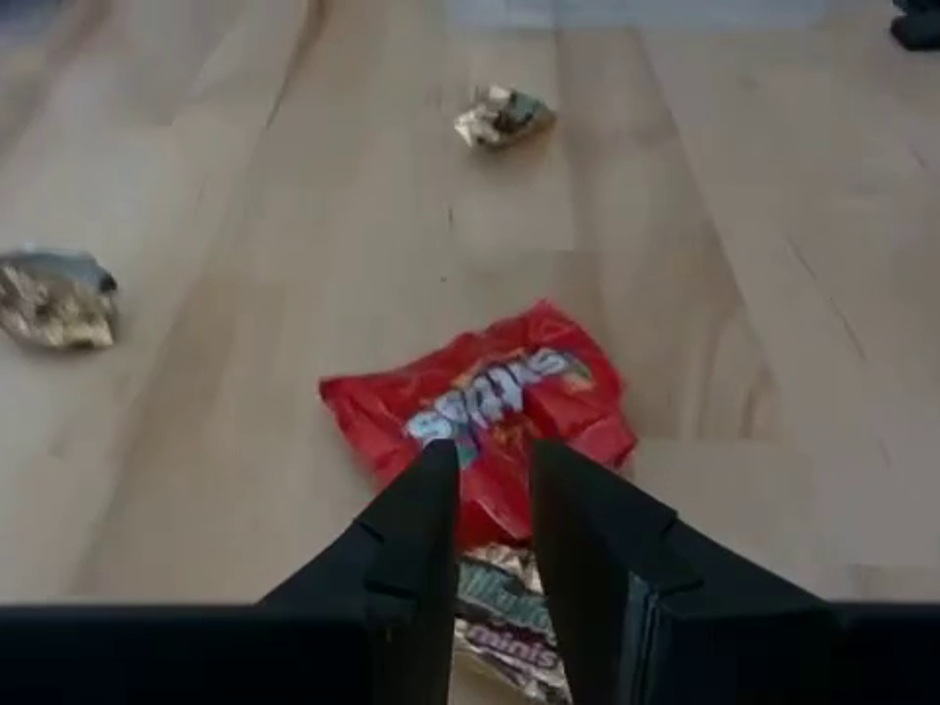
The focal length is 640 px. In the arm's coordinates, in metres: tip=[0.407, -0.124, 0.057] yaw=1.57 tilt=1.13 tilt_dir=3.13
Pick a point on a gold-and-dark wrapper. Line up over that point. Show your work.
Gold-and-dark wrapper: pixel (500, 608)
Spot straight below the gripper: (471, 570)
Error right in the image ≈ 0.006 m
Error up in the image ≈ -0.007 m
Image right, in the arm's axes = (cos(yaw), sin(yaw)) = (cos(1.57), sin(1.57)) = (0.001, 1.000)
Image up, in the arm's axes = (-sin(yaw), cos(yaw)) = (-1.000, 0.001)
Move = error right × image right + error up × image up = 0.006 × (0.001, 1.000) + (-0.007) × (-1.000, 0.001) = (0.007, 0.006) m
Target = tip + move = (0.407, -0.124) + (0.007, 0.006) = (0.414, -0.118) m
Length of the move = √(0.007² + 0.006²) = 0.009 m
Lined up to begin with (within 0.02 m)? 0.009 < 0.02, so yes
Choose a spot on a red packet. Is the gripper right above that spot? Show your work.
Red packet: pixel (486, 406)
Spot straight below the gripper: (471, 570)
Error right in the image ≈ 0.005 m
Error up in the image ≈ 0.040 m
Image right, in the arm's axes = (cos(yaw), sin(yaw)) = (cos(1.57), sin(1.57)) = (0.001, 1.000)
Image up, in the arm's axes = (-sin(yaw), cos(yaw)) = (-1.000, 0.001)
Move = error right × image right + error up × image up = 0.005 × (0.001, 1.000) + 0.040 × (-1.000, 0.001) = (-0.040, 0.005) m
Target = tip + move = (0.407, -0.124) + (-0.040, 0.005) = (0.367, -0.119) m
Length of the move = √((-0.040)² + 0.005²) = 0.040 m
Lined up (within 0.02 m)? 0.040 ≥ 0.02, so no
